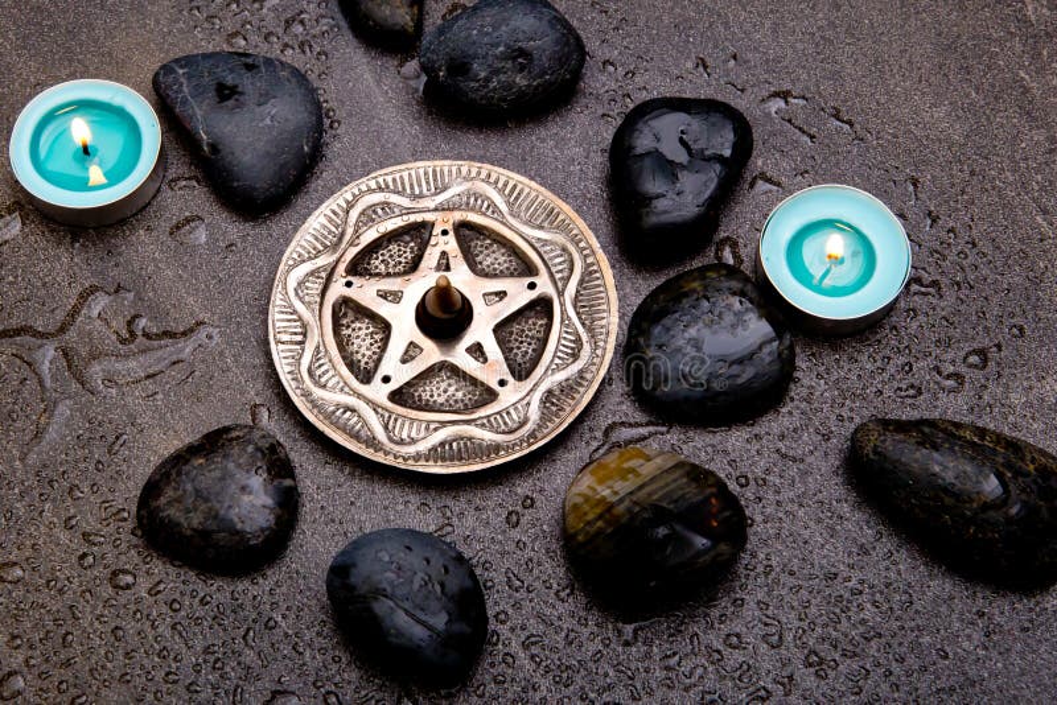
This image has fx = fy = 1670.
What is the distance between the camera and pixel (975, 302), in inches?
16.9 in
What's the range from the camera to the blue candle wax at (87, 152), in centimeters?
42.3 cm
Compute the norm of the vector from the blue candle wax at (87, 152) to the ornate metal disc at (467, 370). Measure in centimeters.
11.1 cm
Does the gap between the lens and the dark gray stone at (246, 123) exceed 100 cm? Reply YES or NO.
NO
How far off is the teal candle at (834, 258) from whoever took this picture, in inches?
16.4 in
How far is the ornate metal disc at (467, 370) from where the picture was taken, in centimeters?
41.3 cm
